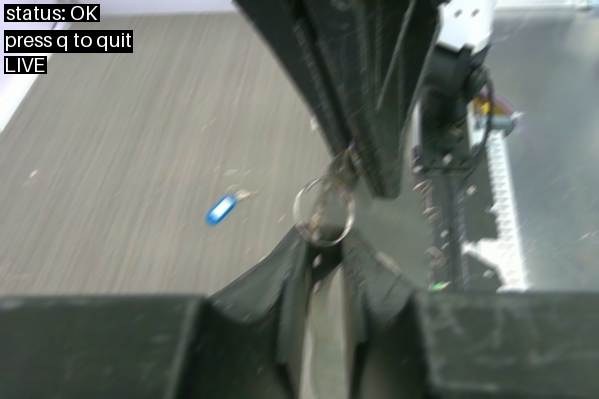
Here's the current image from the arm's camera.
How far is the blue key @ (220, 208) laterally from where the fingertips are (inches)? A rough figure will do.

left 6

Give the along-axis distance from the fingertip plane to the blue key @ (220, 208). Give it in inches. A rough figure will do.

10

